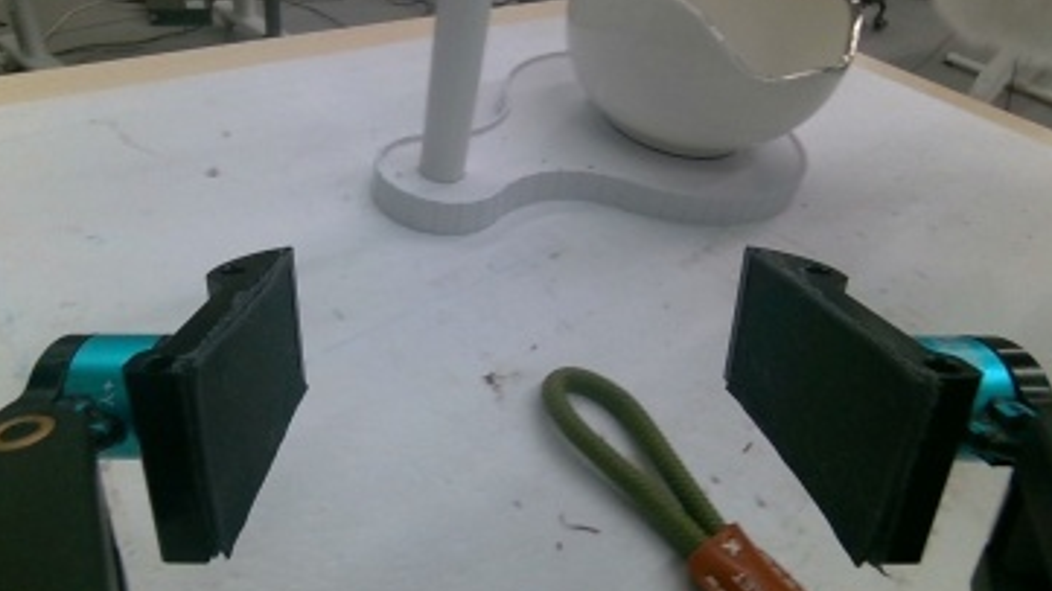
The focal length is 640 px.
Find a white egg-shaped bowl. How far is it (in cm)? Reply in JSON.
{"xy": [712, 30], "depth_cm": 25.6}
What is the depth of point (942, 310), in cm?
27.8
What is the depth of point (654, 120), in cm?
29.7
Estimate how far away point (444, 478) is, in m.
0.179
